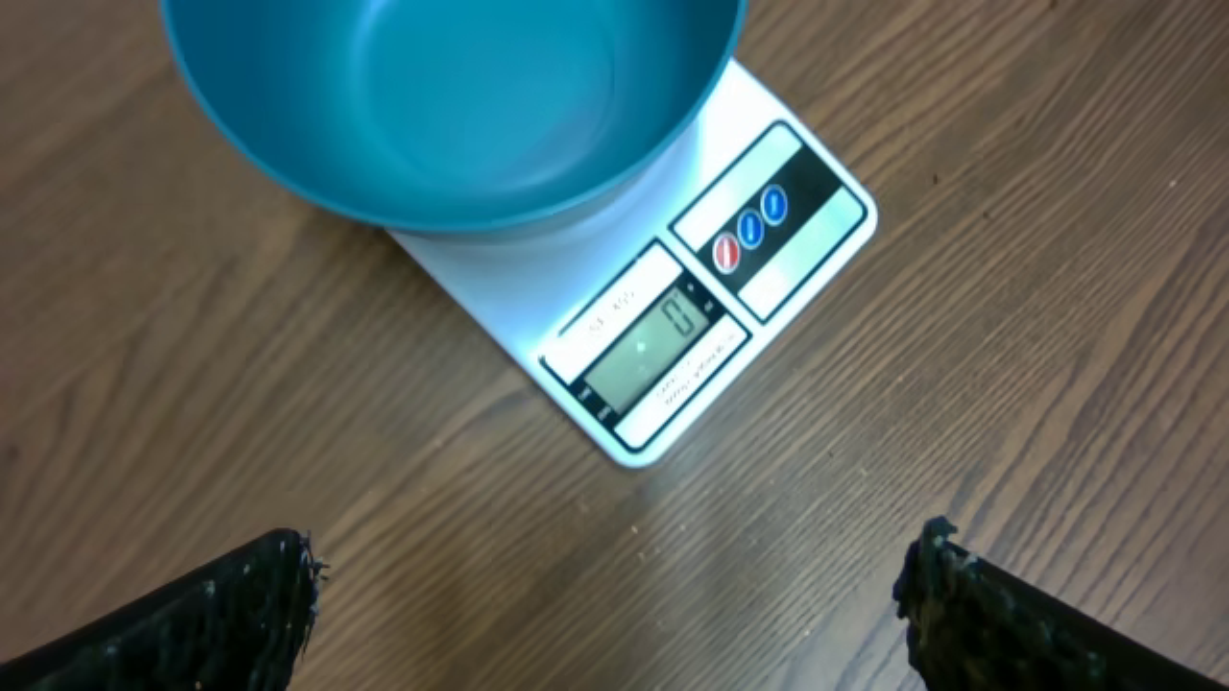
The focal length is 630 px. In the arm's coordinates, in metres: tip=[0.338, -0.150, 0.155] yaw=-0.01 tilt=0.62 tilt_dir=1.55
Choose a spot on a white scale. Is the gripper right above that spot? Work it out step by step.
White scale: pixel (634, 304)
Where the gripper would land: (610, 494)
Offset right in the picture: about 0.008 m
Offset up in the picture: about 0.075 m
Picture right, in the arm's axes = (cos(yaw), sin(yaw)) = (cos(-0.01), sin(-0.01)) = (1.000, -0.010)
Picture up, in the arm's axes = (-sin(yaw), cos(yaw)) = (0.010, 1.000)
Move = offset right * picture right + offset up * picture up = 0.008 * (1.000, -0.010) + 0.075 * (0.010, 1.000) = (0.009, 0.075) m
New position = tip + move = (0.338, -0.150) + (0.009, 0.075) = (0.347, -0.075) m
Length of the move = sqrt(0.009^2 + 0.075^2) = 0.076 m
Lined up (within 0.02 m)? 0.076 >= 0.02, so no
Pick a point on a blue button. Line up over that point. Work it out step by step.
Blue button: pixel (774, 204)
Where the gripper would land: (610, 494)
Offset right in the picture: about 0.066 m
Offset up in the picture: about 0.118 m
Picture right, in the arm's axes = (cos(yaw), sin(yaw)) = (cos(-0.01), sin(-0.01)) = (1.000, -0.010)
Picture up, in the arm's axes = (-sin(yaw), cos(yaw)) = (0.010, 1.000)
Move = offset right * picture right + offset up * picture up = 0.066 * (1.000, -0.010) + 0.118 * (0.010, 1.000) = (0.067, 0.117) m
New position = tip + move = (0.338, -0.150) + (0.067, 0.117) = (0.405, -0.033) m
Length of the move = sqrt(0.067^2 + 0.117^2) = 0.135 m
Lined up already (within 0.02 m)? 0.135 >= 0.02, so no
